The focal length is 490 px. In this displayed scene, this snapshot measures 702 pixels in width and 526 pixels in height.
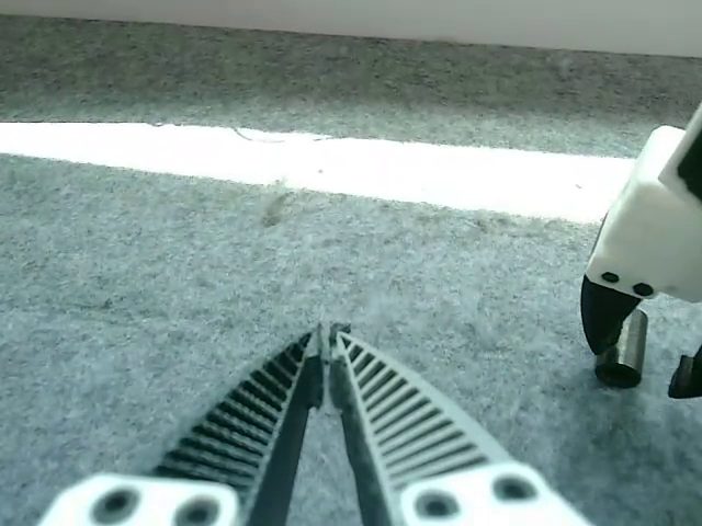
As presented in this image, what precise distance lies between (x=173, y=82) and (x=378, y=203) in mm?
195

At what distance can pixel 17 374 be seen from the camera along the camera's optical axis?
216mm

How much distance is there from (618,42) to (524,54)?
0.078 m

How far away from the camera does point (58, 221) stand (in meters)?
0.276

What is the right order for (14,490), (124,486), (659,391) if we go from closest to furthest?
1. (124,486)
2. (14,490)
3. (659,391)

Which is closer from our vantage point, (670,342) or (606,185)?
(670,342)

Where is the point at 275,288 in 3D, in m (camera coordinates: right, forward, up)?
(-0.038, 0.248, -0.013)

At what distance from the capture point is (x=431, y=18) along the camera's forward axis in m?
0.407

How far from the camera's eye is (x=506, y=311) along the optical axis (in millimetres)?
242

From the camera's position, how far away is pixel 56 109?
34.5cm

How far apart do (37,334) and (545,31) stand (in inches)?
16.38

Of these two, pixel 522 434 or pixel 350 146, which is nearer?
pixel 522 434

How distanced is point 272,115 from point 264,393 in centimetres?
27.8

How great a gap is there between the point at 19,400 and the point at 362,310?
0.502ft

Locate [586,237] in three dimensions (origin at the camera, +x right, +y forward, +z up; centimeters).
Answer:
(13.0, 27.5, 1.5)

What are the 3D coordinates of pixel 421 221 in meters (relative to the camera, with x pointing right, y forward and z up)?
(0.040, 0.280, 0.024)

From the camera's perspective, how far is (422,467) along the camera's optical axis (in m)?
0.080

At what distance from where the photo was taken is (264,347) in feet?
0.743

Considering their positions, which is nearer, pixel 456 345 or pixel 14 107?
pixel 456 345

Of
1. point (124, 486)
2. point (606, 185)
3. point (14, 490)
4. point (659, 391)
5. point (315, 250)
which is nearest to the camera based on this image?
point (124, 486)

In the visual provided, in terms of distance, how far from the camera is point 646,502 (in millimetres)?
187

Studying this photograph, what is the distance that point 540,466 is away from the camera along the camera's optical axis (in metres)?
0.195

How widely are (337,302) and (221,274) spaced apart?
0.062 m
